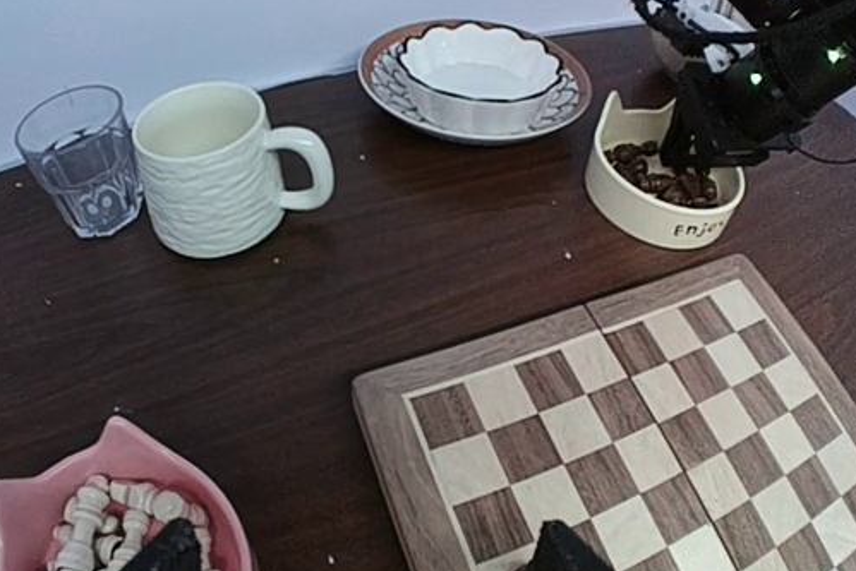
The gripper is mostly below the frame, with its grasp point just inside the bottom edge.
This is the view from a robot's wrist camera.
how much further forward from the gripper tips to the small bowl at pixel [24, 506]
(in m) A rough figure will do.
approx. 0.09 m
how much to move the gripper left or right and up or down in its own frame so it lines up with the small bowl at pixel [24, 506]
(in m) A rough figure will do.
0.16 m left, 0.12 m down
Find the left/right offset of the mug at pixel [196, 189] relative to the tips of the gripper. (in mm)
106 mm left
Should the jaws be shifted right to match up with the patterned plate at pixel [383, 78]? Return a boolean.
true
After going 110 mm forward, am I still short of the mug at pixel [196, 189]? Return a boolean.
true
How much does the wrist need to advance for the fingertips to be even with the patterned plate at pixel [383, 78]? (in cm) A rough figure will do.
approx. 45 cm
